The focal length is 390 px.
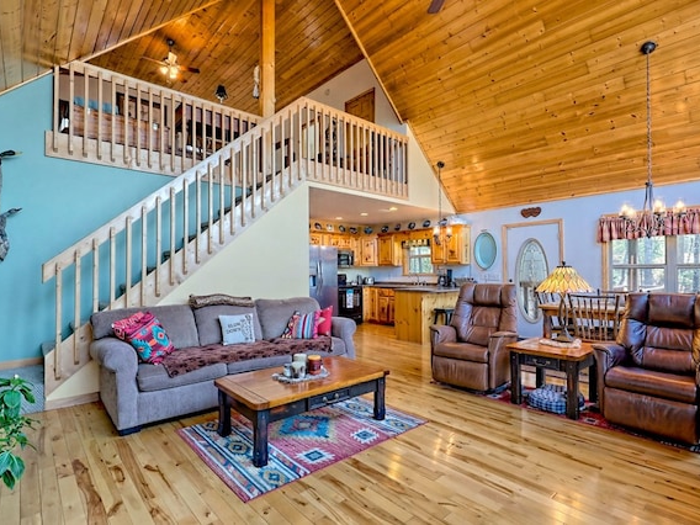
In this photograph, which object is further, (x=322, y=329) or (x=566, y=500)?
(x=322, y=329)

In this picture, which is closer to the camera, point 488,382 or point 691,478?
point 691,478

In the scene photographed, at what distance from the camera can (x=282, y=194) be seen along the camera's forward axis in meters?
5.04

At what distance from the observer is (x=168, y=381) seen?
10.3 ft

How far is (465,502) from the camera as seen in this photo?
2.14m

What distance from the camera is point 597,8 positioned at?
395cm

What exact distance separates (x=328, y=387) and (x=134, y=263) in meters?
3.30

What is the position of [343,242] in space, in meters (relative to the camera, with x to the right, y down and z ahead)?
(-0.17, -0.49, 9.41)

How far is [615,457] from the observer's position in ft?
8.60

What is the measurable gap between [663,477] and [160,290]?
4.37 meters

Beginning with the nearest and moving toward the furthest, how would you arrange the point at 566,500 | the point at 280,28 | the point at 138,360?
the point at 566,500 < the point at 138,360 < the point at 280,28

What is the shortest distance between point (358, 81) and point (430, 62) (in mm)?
2944

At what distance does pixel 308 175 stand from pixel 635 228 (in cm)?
453

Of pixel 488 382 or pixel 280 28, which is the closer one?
pixel 488 382

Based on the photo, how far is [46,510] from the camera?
6.76ft

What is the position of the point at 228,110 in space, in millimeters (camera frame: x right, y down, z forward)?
(-1690, -2118, 5389)

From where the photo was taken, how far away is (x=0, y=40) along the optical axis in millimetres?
3194

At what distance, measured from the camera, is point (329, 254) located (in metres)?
8.01

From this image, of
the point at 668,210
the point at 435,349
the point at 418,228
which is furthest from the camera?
the point at 418,228

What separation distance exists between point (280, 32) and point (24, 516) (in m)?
7.27

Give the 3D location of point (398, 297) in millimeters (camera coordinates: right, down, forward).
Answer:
(866, 625, 6905)

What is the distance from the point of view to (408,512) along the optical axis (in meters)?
2.06

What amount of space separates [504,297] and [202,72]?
7003 mm
